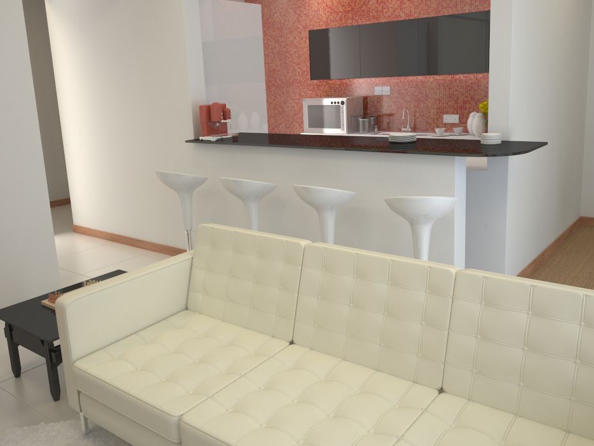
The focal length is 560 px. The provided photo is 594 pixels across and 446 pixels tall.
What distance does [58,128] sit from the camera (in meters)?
8.34

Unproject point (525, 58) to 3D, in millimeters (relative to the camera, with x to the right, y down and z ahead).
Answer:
(1717, -1234, 4148)

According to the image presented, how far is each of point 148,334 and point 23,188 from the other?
2328 mm

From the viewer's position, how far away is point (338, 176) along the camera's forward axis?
4298 millimetres

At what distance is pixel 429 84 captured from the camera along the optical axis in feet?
22.7

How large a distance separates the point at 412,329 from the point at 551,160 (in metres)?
3.31

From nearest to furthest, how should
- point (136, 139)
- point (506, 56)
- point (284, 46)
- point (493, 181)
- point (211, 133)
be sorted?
point (506, 56) < point (493, 181) < point (211, 133) < point (136, 139) < point (284, 46)

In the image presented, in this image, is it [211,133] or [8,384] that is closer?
[8,384]

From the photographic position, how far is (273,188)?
14.2 feet

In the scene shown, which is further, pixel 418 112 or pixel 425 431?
pixel 418 112

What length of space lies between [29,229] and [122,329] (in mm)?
2226

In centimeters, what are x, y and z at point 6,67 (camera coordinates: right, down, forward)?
(-227, -121, 436)

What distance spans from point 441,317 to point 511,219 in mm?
2231

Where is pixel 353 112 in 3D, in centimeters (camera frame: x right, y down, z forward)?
(75, -146, 735)

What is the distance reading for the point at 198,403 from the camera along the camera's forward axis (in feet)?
7.72

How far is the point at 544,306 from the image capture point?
210 cm

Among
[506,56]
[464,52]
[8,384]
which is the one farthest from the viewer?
[464,52]

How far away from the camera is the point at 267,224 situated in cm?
488

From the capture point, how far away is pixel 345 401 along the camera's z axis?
2310mm

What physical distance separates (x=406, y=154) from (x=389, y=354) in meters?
1.79

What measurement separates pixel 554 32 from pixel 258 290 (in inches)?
139

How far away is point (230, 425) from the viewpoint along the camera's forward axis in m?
2.19

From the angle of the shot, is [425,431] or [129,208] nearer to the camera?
[425,431]
